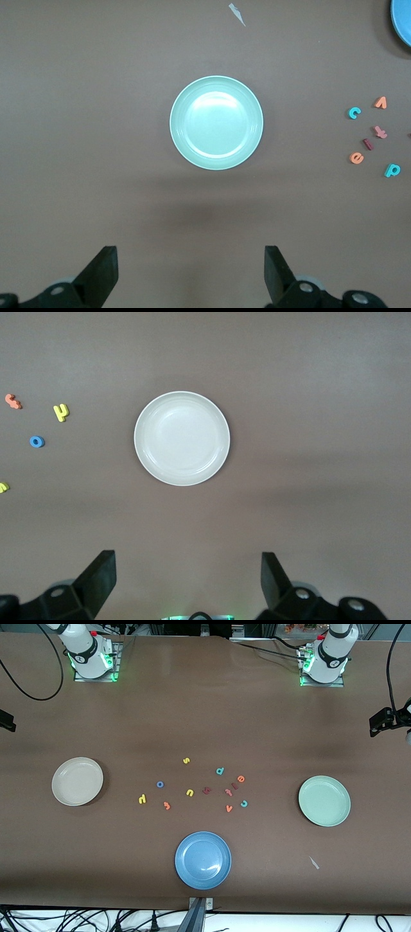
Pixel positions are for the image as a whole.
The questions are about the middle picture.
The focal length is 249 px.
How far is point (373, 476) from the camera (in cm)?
56.3
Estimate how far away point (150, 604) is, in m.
0.642
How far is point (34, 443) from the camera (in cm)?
53.2
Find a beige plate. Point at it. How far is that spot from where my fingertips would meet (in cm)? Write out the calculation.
Where the fingertips would meet: at (190, 557), depth ≈ 16.4 cm
Beige plate: at (181, 437), depth ≈ 53.5 cm
Ahead = object depth - fingertip depth = 53.5 - 16.4 = 37.1 cm
Right of the fingertips ≈ -4.4 cm
Down from the fingertips ≈ -12.2 cm
Total distance = √(ahead² + right² + down²) = √(37.1² + (-4.4)² + (-12.2)²) = 39.3 cm
